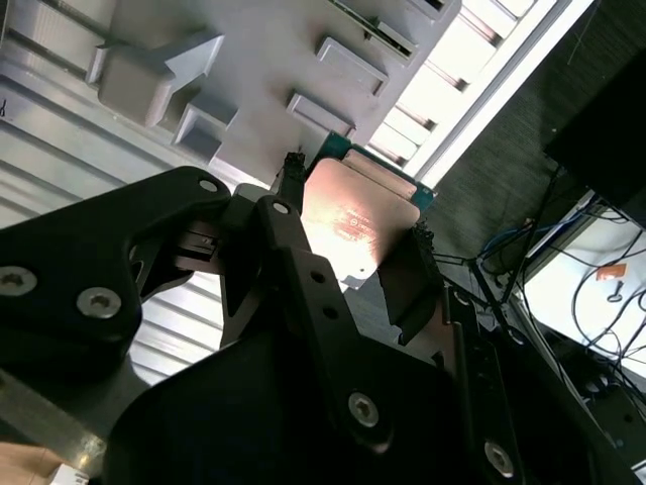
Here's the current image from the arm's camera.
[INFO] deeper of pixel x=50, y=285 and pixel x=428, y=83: pixel x=428, y=83
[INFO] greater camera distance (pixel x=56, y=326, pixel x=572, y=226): pixel x=572, y=226
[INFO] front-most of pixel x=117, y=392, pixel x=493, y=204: pixel x=117, y=392
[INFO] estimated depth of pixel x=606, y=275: 131.5 cm
